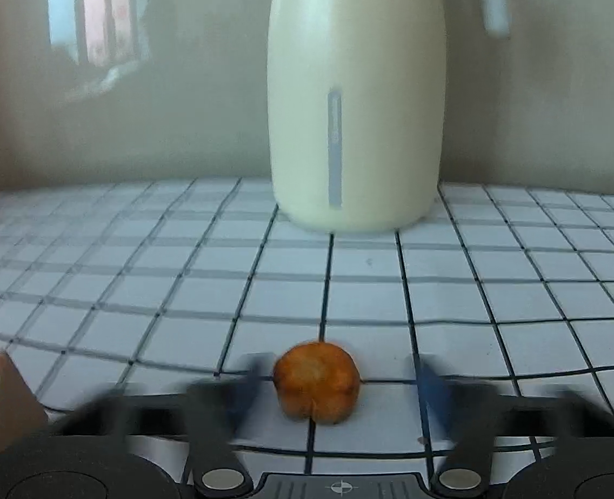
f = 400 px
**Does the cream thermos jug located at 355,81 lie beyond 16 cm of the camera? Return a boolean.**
true

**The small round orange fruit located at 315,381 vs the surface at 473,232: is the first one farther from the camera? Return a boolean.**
false

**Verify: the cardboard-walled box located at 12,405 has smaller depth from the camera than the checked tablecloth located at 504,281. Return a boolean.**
true

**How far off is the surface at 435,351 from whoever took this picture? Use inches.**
7.3 in

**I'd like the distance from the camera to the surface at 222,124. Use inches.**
15.5 in

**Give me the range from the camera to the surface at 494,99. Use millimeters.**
346 mm

